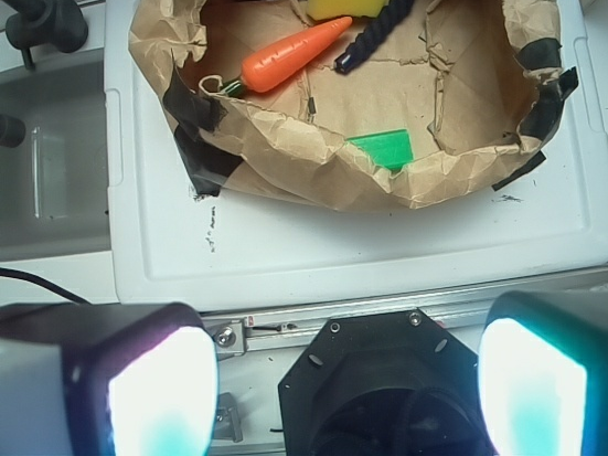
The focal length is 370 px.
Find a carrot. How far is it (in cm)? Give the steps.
Position in the image: (292, 54)
Opposite edges: (280, 41), (296, 72)
Size in the image = √((296 − 280)² + (72 − 41)²) = 35 px
Real size ≈ 2.6 cm
Distance = focal length × real size / size in the image = 370 × 2.6 / 35 = 27.5 cm
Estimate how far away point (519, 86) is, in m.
0.282
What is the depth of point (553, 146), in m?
0.294
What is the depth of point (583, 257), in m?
0.285
